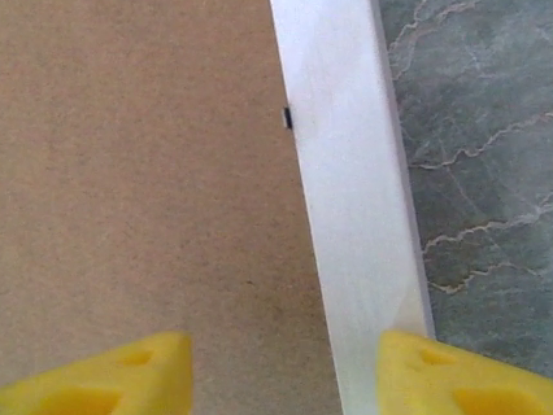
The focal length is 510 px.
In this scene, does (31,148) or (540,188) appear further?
(31,148)

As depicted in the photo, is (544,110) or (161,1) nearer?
(544,110)

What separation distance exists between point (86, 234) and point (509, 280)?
109 mm

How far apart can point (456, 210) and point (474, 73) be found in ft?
0.099

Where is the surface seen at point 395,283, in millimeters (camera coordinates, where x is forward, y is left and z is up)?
(109, -25, -16)

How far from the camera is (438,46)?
108 mm

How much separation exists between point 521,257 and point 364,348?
4.0 centimetres

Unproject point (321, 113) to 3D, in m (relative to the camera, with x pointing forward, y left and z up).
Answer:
(0.111, -0.010, 0.021)

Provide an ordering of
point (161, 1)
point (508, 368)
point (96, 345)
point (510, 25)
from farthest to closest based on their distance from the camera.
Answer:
point (96, 345), point (161, 1), point (510, 25), point (508, 368)

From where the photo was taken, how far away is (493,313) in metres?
0.113

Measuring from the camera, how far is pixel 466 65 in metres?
0.107

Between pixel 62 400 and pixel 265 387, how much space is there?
68mm

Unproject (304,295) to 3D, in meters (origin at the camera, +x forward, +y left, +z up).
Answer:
(0.126, -0.007, -0.021)

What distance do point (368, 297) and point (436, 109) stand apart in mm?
44

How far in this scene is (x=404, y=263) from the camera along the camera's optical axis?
10.7cm

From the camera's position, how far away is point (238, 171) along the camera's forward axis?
0.413 feet

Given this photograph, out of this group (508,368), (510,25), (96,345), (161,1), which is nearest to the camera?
(508,368)

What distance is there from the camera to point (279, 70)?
119 mm

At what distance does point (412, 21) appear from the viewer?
0.357 ft

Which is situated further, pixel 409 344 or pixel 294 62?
pixel 294 62

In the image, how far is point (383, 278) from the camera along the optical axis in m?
0.110

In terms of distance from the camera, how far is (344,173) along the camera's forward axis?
110 mm
